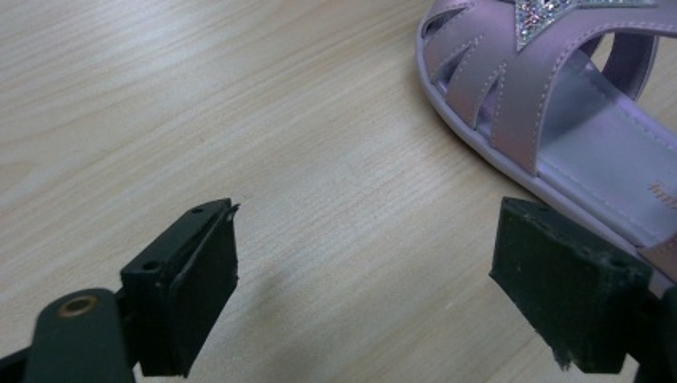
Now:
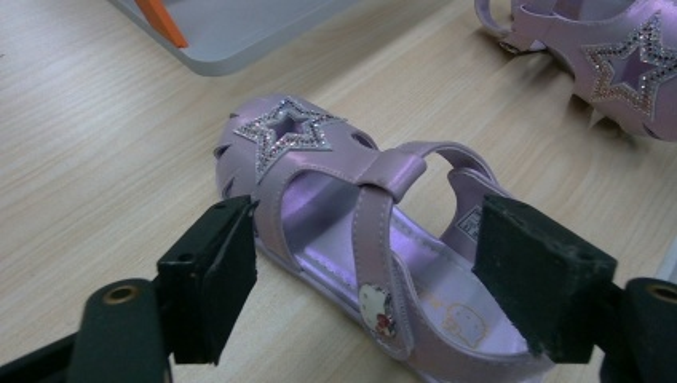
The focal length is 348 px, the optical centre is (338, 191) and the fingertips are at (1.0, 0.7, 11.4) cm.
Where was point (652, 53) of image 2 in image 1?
out of view
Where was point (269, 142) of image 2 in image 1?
[537, 1]
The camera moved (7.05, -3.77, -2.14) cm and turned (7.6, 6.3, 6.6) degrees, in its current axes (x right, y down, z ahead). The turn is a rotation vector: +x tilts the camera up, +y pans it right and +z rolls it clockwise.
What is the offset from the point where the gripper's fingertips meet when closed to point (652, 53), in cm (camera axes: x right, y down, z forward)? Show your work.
Match in image 1: out of view, so can't triangulate
Depth by eye ≈ 16.7 cm
Right of the camera ≈ 15.2 cm
Down from the camera ≈ -6.7 cm
From the fingertips = (right, down, depth) − fingertips = (15.2, -6.7, 16.7) − (1.0, 0.7, 11.4) = (14.2, -7.4, 5.3) cm
Between the fingers? no
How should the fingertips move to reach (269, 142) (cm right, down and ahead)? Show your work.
Match in image 1: (537, 1)
Lens distortion: small
Corrected for the turn = (537, 1) rotated by (-7.6, -6.3, -6.6) degrees = (461, 48)
Parallax in x = 461 − 269 = 192 px
Pixels from centre = 461 − 338 = 123 px
Depth = (focal length × move right − pixels from centre × move ahead) / parallax = (348 × 7.05 − 123 × (-2.14)) / 192 = (2453.4 − (-263.22)) / 192 = 2716.62 / 192 = 14.1 cm
Right of the camera = (x − centre x) × depth / focal length = (269 − 338) × 14.1 / 348 = -2.8 cm
Down from the camera = (y − centre y) × depth / focal length = (142 − 191) × 14.1 / 348 = -2.0 cm
From the fingertips = (right, down, depth) − fingertips = (-2.8, -2.0, 14.1) − (1.0, 0.7, 11.4) = (-3.8, -2.7, 2.7) cm
Between the fingers? no
